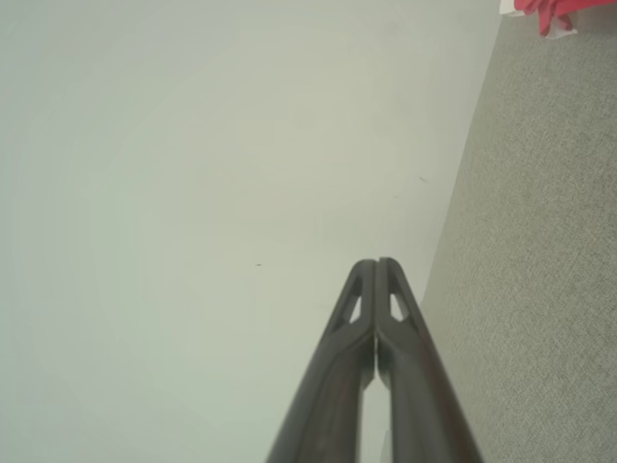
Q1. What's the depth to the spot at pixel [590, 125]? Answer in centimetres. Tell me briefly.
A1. From the lens, the spot at pixel [590, 125] is about 20.5cm away.

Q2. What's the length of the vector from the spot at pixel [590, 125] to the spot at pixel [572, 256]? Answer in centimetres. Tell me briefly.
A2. distance from the spot at pixel [590, 125] to the spot at pixel [572, 256] is roughly 7.6cm

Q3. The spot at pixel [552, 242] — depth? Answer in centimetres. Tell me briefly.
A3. The range from the camera to the spot at pixel [552, 242] is 22.2cm.

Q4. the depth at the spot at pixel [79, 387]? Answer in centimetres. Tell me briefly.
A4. The spot at pixel [79, 387] lies at roughly 78.8cm from the camera.

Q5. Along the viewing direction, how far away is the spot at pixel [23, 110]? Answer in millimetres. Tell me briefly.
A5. The range from the camera to the spot at pixel [23, 110] is 594mm.

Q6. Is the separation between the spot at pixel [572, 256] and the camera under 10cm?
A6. no

